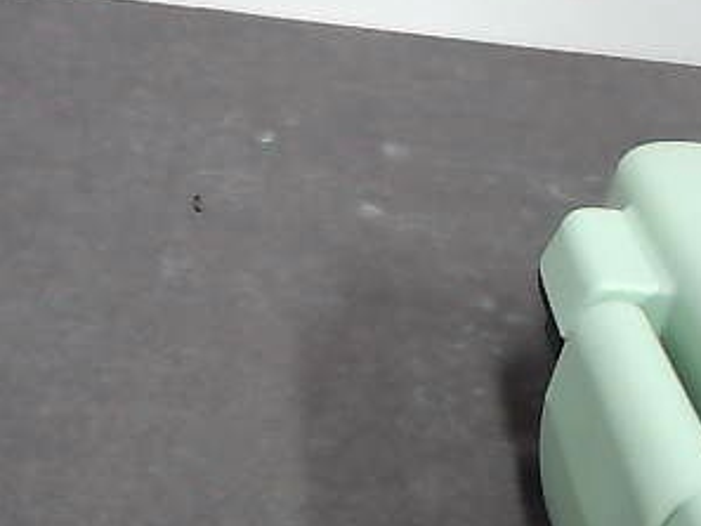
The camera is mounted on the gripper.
how far apart the spot at pixel (64, 171) and the spot at pixel (274, 8)
[inches] 10.6 inches.
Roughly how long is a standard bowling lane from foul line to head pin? About 18.3 m (60 ft)
depth of the spot at pixel (145, 159)
[inches] 19.2 inches.
Is the spot at pixel (64, 171) farther from the camera than the spot at pixel (430, 435)? Reply YES or NO. YES.
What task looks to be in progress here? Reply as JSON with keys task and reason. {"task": "unclear", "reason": "nothing is visibly being handled, just a mostly bare grey surface and a pale green part at the right edge"}
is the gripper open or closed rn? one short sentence Can't tell, since no pair of jaws is fully in view.
Please determine how far apart the spot at pixel (501, 385) and the point at (10, 390) are. [inches] 6.4 inches.
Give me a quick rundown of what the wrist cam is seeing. Mostly a dull grey flat surface with some pale smudges and one tiny dark speck left of centre. A smooth mint-green rounded part comes in from the right edge and casts a shadow on the surface. There's a white strip along the top.
